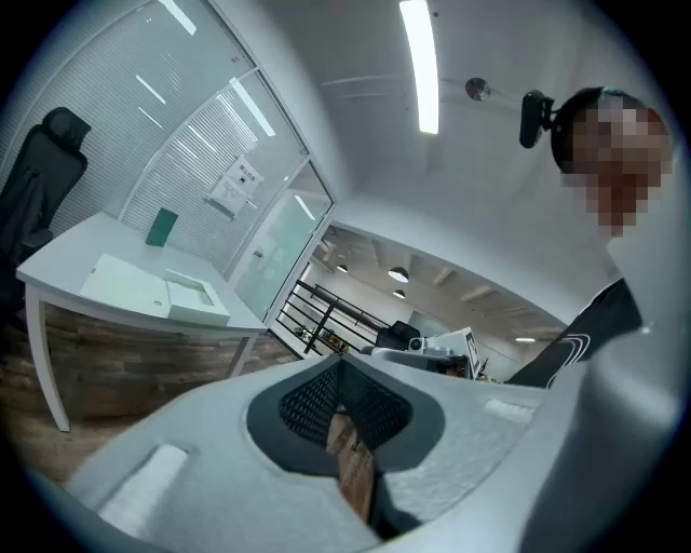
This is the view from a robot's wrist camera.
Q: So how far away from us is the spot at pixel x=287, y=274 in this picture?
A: Approximately 8.1 feet
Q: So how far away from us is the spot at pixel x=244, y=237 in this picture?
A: Approximately 5.1 feet
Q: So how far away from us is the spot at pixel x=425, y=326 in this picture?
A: Approximately 19.6 feet
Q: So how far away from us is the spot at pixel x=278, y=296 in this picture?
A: Approximately 7.9 feet
